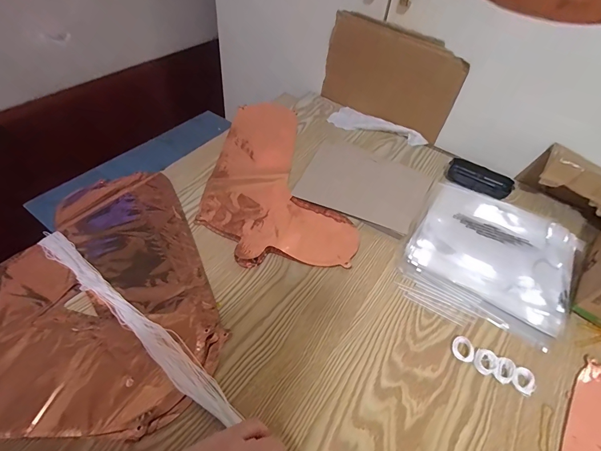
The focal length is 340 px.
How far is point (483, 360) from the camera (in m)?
0.39
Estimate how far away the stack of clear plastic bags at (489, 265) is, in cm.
49.9
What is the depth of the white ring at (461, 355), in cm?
40.2
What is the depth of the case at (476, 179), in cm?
61.8
